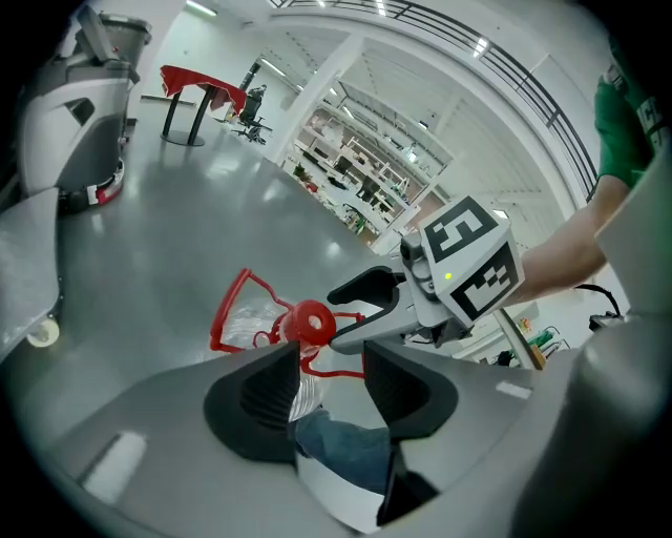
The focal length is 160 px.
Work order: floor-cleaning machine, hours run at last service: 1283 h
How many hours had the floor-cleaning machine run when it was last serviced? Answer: It had run 1283 h at its last service.
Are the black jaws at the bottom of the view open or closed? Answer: Open
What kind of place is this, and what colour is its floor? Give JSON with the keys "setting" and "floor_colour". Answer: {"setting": "large indoor hall or workshop", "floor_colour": "grey"}
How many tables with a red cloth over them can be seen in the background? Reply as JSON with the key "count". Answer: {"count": 1}
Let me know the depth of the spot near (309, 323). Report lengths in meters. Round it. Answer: 0.2
